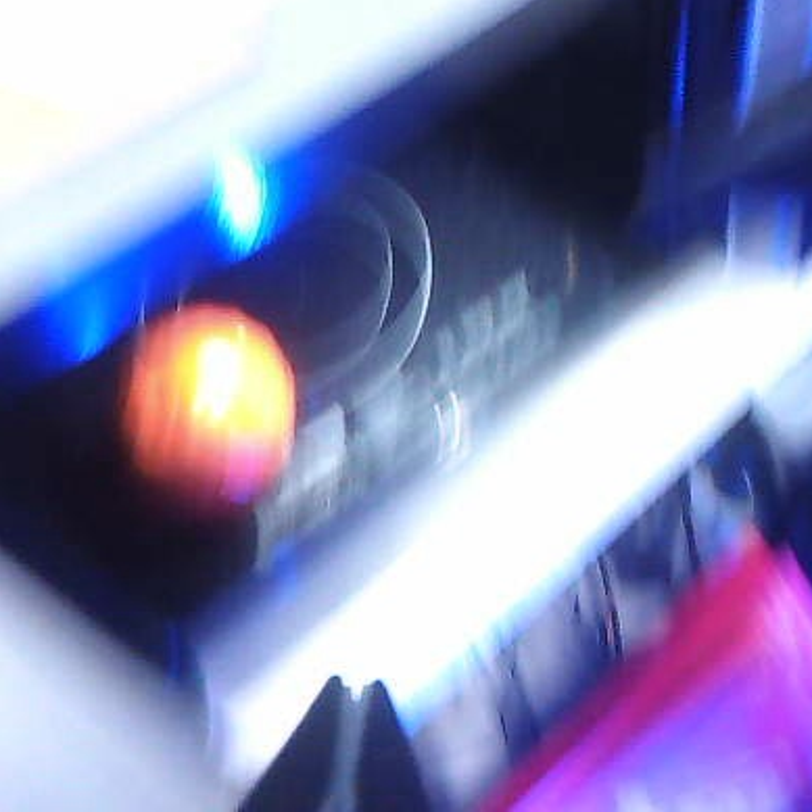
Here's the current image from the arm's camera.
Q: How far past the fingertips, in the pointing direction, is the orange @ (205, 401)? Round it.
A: 25 centimeters
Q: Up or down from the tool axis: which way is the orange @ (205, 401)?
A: down
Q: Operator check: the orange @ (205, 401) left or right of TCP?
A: left
